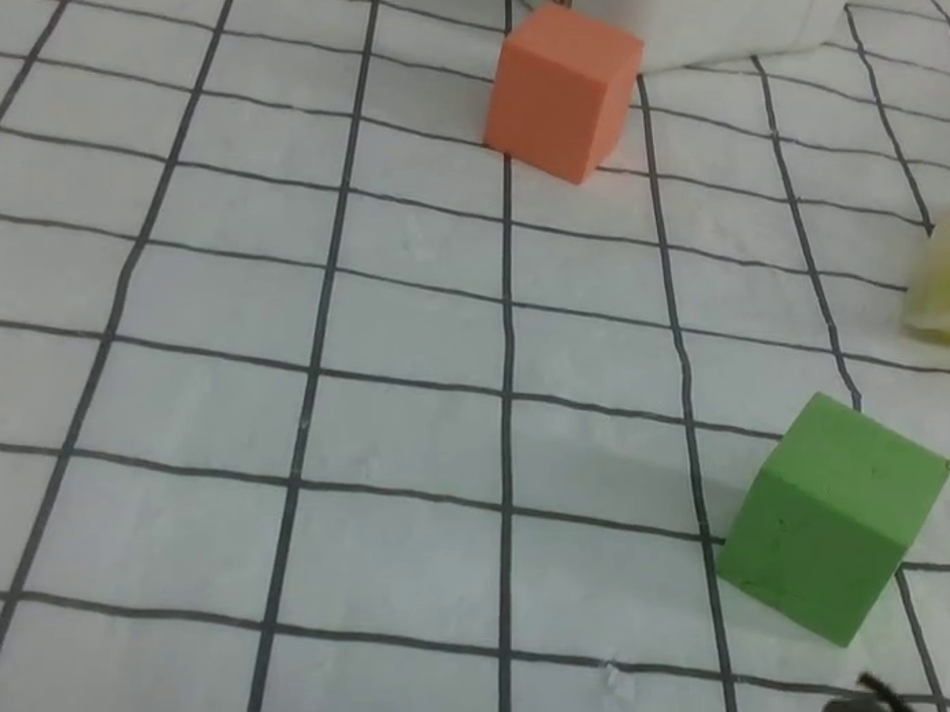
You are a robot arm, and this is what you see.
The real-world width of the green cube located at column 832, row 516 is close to 0.035 m.
